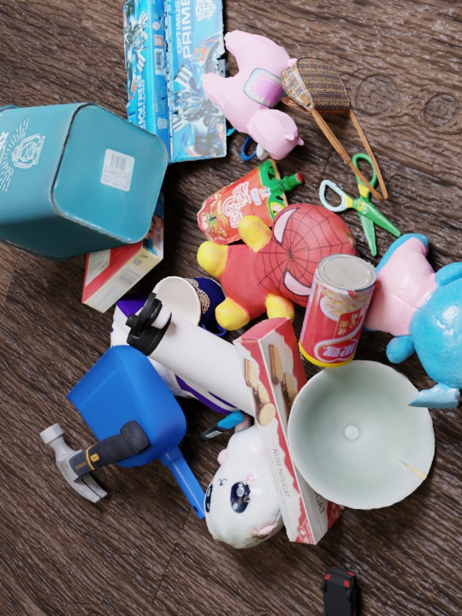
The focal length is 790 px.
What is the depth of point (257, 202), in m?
1.01
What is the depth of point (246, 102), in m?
0.95
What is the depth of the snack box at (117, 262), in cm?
112.8
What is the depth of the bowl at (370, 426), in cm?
93.7
